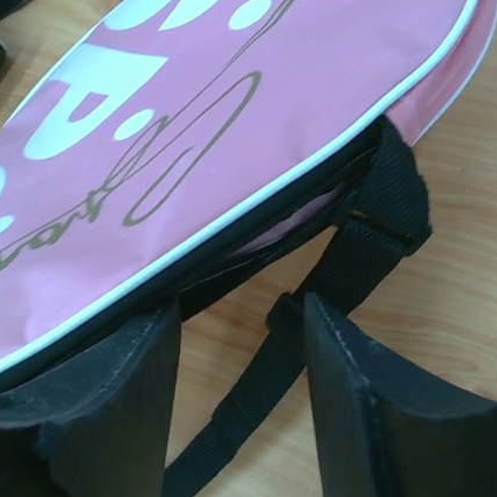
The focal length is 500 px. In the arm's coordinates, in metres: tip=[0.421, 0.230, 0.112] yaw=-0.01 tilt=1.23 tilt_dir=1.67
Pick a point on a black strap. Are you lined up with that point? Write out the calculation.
Black strap: pixel (382, 233)
Spot straight below the gripper: (225, 308)
Gap right in the image ≈ 0.048 m
Gap up in the image ≈ 0.015 m
Image right, in the arm's axes = (cos(yaw), sin(yaw)) = (cos(-0.01), sin(-0.01)) = (1.000, -0.010)
Image up, in the arm's axes = (-sin(yaw), cos(yaw)) = (0.010, 1.000)
Move = gap right × image right + gap up × image up = 0.048 × (1.000, -0.010) + 0.015 × (0.010, 1.000) = (0.048, 0.015) m
Target = tip + move = (0.421, 0.230) + (0.048, 0.015) = (0.469, 0.245) m
Distance to move = √(0.048² + 0.015²) = 0.050 m
Lined up (within 0.02 m)? 0.050 ≥ 0.02, so no
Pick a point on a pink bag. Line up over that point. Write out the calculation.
Pink bag: pixel (214, 130)
Spot straight below the gripper: (225, 308)
Gap right in the image ≈ -0.001 m
Gap up in the image ≈ 0.055 m
Image right, in the arm's axes = (cos(yaw), sin(yaw)) = (cos(-0.01), sin(-0.01)) = (1.000, -0.010)
Image up, in the arm's axes = (-sin(yaw), cos(yaw)) = (0.010, 1.000)
Move = gap right × image right + gap up × image up = -0.001 × (1.000, -0.010) + 0.055 × (0.010, 1.000) = (0.000, 0.055) m
Target = tip + move = (0.421, 0.230) + (0.000, 0.055) = (0.421, 0.285) m
Distance to move = √(0.000² + 0.055²) = 0.055 m
Lined up already (within 0.02 m)? 0.055 ≥ 0.02, so no
